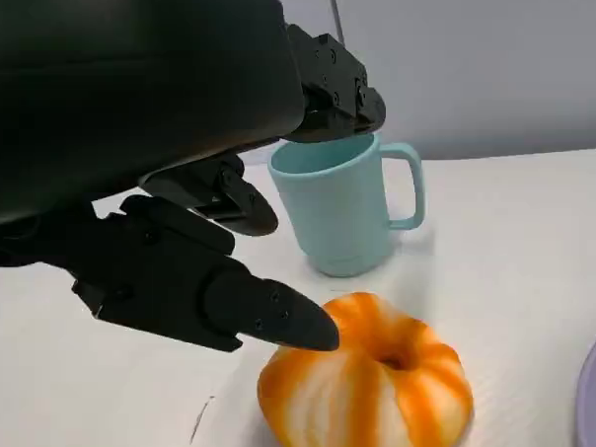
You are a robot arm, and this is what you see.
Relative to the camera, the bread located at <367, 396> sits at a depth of 173 mm.
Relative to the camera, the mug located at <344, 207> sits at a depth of 262 mm.
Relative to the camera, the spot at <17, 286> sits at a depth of 444 mm.
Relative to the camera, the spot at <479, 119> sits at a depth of 413 mm.
